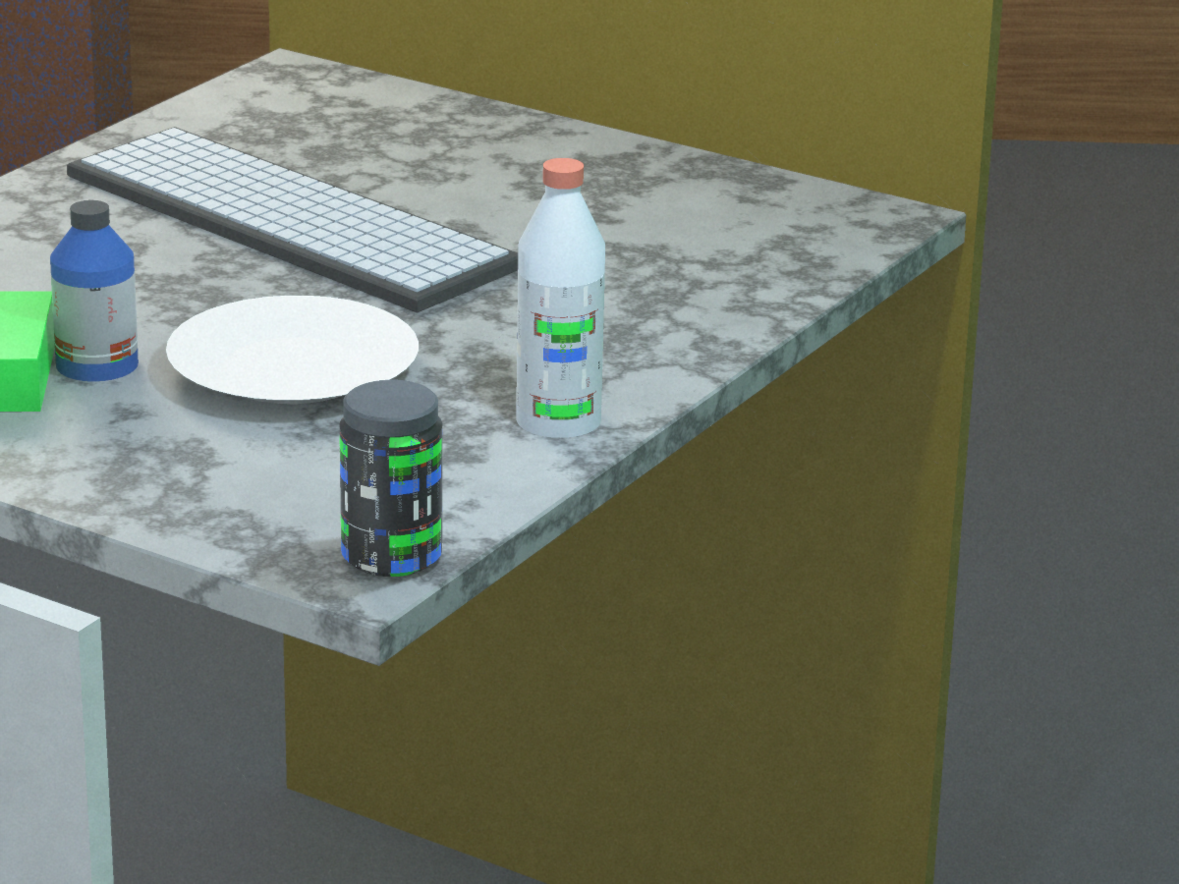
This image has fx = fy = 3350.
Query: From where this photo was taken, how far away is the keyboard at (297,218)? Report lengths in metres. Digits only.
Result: 2.9
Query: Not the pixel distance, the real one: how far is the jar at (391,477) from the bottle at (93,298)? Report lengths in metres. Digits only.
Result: 0.4
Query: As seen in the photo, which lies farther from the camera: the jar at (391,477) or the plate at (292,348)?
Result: plate
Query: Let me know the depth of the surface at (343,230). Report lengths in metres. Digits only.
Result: 2.9
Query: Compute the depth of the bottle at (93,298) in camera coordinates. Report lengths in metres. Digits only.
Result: 2.6
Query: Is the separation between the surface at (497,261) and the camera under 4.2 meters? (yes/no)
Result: Yes
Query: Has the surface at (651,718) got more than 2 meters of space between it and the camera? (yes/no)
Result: Yes
